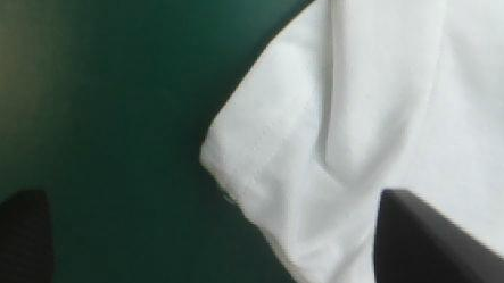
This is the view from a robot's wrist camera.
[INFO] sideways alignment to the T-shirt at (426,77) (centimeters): 7.4 right
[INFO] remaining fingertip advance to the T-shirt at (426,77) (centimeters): 8.4
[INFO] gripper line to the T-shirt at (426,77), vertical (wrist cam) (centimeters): 0.3 up
